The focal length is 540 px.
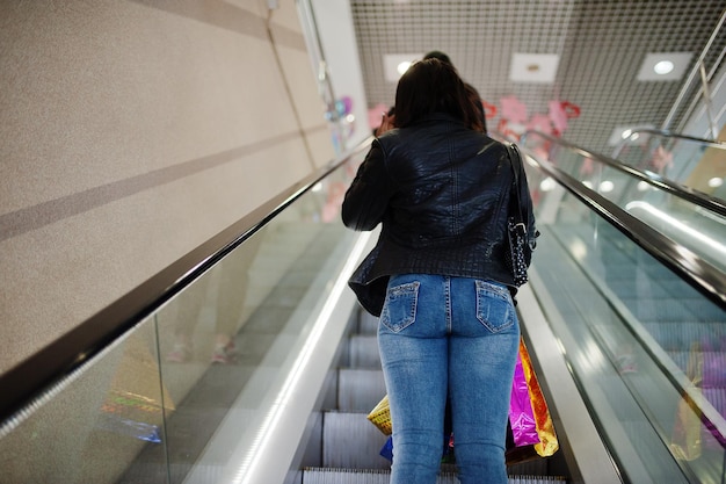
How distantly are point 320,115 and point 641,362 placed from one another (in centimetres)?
582

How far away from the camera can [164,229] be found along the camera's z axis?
2873 mm

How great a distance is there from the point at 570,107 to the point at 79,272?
857 centimetres

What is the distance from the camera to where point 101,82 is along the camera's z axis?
2547 millimetres

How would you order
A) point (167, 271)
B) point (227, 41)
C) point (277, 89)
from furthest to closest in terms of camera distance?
point (277, 89) → point (227, 41) → point (167, 271)

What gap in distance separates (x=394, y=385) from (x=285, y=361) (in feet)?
4.31

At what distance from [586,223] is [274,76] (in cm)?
341

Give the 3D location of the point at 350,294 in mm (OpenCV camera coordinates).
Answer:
(-78, 334, 3479)

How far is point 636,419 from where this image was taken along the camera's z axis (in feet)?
5.94

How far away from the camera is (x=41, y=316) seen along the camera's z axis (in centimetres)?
195

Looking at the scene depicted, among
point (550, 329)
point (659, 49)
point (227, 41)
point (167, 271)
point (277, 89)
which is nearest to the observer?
point (167, 271)

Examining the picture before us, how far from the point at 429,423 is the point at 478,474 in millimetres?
162

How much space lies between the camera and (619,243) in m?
2.62

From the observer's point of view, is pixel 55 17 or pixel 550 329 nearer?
pixel 55 17

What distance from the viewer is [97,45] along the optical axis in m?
2.56

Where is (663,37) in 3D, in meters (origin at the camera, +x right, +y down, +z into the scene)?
(4.41, -2.99, 7.96)

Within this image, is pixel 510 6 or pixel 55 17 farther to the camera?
pixel 510 6

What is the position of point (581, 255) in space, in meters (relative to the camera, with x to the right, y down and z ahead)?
(1.31, 0.08, 3.24)

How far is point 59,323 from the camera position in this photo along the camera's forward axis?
204cm

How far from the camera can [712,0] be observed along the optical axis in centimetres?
717

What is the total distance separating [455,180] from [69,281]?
158 cm

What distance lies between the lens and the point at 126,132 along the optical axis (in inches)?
106

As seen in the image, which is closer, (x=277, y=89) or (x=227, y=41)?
(x=227, y=41)
